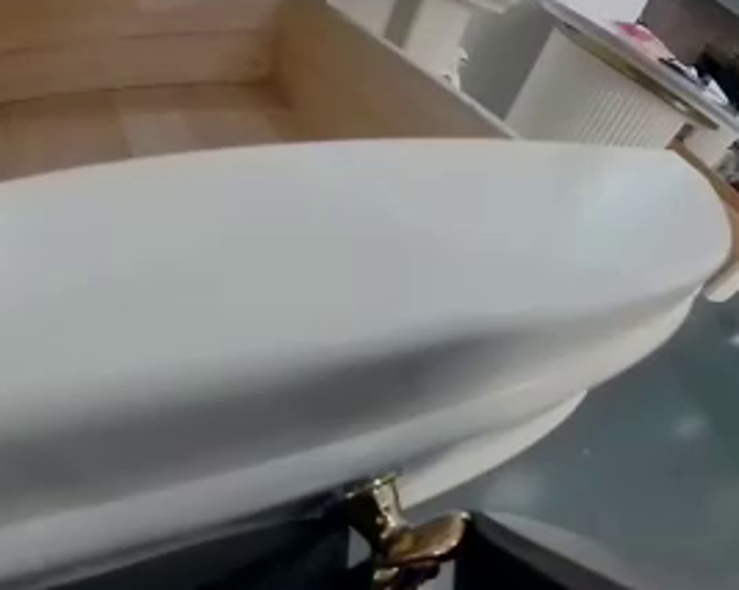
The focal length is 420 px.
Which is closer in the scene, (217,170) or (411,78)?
(217,170)

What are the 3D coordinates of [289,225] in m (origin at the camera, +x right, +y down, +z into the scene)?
(-0.013, -0.011, 0.065)

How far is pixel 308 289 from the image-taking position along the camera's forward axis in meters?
0.062

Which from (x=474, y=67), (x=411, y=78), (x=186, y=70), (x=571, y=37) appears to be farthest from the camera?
(x=474, y=67)

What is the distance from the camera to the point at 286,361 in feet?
0.193

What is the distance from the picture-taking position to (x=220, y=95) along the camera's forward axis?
0.915 feet

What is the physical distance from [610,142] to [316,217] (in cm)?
80.0

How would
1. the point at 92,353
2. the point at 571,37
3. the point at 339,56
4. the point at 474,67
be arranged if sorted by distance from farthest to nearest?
the point at 474,67 → the point at 571,37 → the point at 339,56 → the point at 92,353

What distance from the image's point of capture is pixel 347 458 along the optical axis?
0.080m

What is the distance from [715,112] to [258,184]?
77.9 centimetres

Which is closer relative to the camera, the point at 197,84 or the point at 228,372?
the point at 228,372

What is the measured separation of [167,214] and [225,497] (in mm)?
52

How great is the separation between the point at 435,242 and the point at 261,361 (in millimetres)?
37

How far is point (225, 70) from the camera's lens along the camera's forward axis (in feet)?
0.945

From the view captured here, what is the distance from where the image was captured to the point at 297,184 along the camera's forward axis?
0.228 feet

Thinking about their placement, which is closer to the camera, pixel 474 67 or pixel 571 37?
pixel 571 37

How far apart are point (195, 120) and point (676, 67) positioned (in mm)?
883

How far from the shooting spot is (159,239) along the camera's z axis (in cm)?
5.7

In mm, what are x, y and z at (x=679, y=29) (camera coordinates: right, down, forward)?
(4844, -4332, 5051)

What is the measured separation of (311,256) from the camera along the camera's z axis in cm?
6.4

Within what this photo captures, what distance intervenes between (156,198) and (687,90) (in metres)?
0.757

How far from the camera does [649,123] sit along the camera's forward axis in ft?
2.022

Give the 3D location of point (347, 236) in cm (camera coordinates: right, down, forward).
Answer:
(-0.4, -1.0, 6.8)
